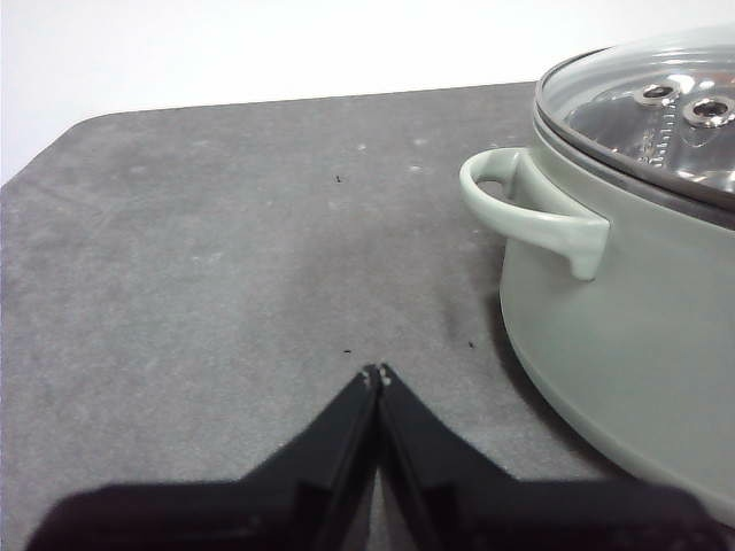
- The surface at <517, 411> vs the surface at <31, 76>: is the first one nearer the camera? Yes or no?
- Yes
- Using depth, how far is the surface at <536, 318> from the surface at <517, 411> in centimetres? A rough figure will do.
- 6 cm
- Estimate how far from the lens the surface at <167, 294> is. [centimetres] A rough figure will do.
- 36 cm
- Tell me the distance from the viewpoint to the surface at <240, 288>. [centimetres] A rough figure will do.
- 37 cm
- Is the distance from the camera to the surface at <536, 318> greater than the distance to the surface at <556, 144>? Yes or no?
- Yes
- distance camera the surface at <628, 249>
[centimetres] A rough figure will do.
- 17 cm
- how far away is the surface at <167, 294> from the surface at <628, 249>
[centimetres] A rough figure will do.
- 30 cm
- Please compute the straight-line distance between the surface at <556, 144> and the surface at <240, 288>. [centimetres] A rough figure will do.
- 24 cm
